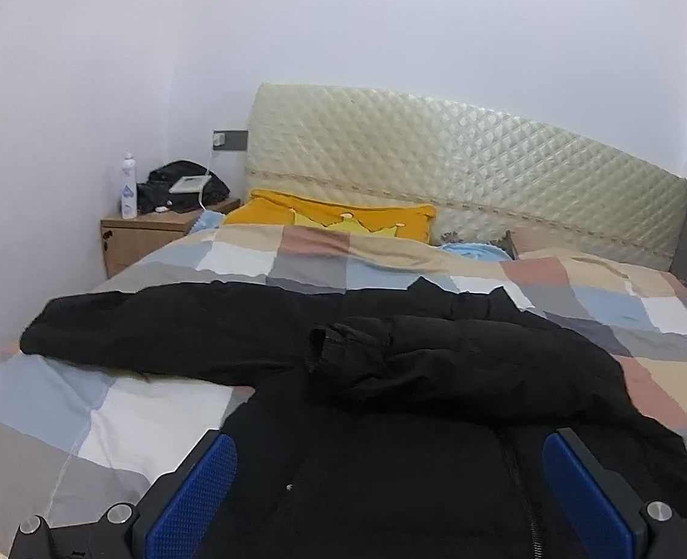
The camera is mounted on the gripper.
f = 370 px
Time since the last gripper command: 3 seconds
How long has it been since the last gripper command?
It has been 3 seconds since the last gripper command.
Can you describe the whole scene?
A black jacket is spread out on a bed, with one sleeve stretched out to the left and the other folded across the front. The bed has a multicoloured patchwork cover, a yellow-orange pillow and a padded cream headboard. A small wooden cabinet stands to the left of the bed, and two blue-padded gripper fingers show at the bottom of the view.
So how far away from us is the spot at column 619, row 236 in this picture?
Roughly 110.2 cm
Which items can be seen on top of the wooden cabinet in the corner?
A white bottle, a black bundle and a pale flat object
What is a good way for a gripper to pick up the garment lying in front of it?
Pinch a fold of fabric and lift slowly
